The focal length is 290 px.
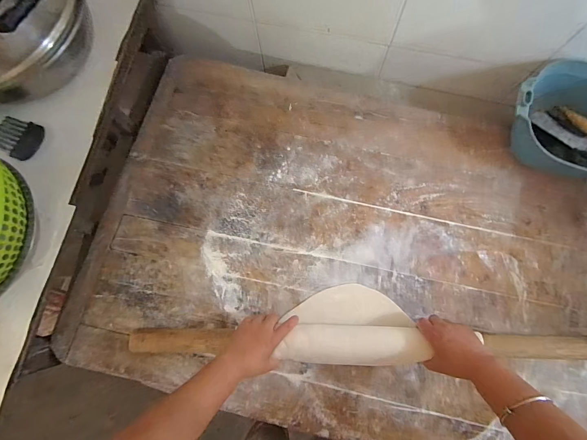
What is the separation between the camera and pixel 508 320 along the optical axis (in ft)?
2.01

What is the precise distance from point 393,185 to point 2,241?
0.70m

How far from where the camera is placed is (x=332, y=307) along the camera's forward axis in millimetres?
617

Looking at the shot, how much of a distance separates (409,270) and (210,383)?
0.44 m

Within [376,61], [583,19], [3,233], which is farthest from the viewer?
[376,61]

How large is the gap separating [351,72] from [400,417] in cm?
81.6

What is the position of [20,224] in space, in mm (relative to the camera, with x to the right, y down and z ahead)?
(-414, 6, 446)

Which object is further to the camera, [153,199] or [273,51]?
[273,51]

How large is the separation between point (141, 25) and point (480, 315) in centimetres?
98.3

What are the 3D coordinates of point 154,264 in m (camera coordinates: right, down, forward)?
(-0.305, 0.097, 0.645)

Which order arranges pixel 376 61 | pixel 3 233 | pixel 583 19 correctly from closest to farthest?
1. pixel 3 233
2. pixel 583 19
3. pixel 376 61

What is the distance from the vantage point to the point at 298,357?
0.57m

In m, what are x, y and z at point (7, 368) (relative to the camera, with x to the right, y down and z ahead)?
(-0.480, 0.249, 0.495)

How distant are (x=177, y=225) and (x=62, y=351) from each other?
338mm

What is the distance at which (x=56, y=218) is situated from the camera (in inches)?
21.33

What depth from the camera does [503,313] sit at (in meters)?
0.61

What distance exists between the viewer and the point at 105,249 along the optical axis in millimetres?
651

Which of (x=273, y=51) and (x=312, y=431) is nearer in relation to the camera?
(x=312, y=431)

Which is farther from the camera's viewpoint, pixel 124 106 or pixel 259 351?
pixel 124 106

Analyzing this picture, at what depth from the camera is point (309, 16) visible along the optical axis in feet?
2.22

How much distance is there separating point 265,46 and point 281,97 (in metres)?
0.18

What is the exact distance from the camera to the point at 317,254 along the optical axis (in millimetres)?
645

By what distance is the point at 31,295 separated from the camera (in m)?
0.51
